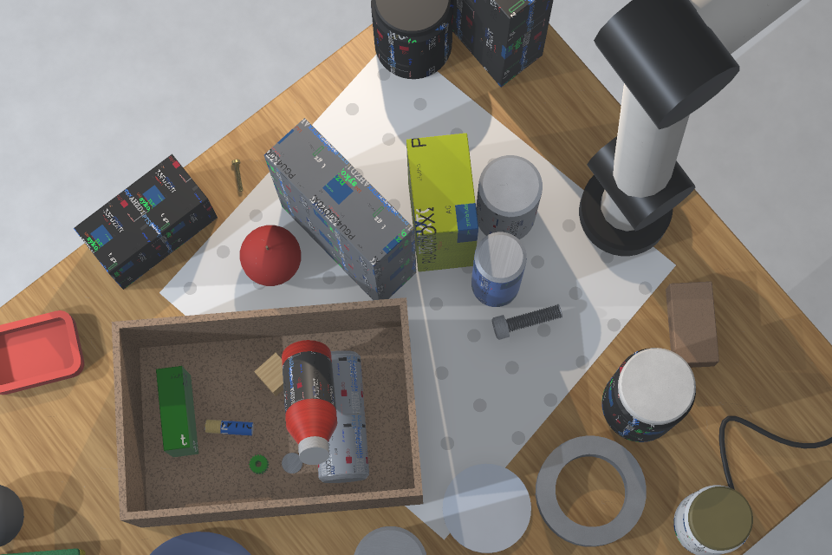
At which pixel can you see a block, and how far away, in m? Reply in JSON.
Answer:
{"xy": [271, 374], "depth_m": 1.696}

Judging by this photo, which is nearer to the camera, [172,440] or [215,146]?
[172,440]

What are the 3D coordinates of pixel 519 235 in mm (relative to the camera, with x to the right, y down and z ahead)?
(112, -46, 1734)

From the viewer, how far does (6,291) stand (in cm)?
253.0

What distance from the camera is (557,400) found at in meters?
1.72

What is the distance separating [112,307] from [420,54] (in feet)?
1.43

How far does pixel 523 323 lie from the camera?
172.3 cm

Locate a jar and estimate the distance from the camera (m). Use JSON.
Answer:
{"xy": [648, 395], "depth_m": 1.580}

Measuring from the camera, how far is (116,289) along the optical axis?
175.2cm

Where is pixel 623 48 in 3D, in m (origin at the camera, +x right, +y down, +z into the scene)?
(0.154, -0.170, 1.188)

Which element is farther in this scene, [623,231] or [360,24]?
[360,24]

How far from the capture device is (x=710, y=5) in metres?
1.20

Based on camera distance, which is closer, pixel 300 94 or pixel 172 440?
pixel 172 440

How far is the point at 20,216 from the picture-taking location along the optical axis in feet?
8.39

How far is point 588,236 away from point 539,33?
22.6 centimetres

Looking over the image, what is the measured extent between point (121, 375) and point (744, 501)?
638 mm

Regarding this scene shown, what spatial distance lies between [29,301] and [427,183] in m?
0.48

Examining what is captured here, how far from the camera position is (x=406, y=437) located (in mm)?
1711

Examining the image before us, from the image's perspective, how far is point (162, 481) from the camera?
170.3cm
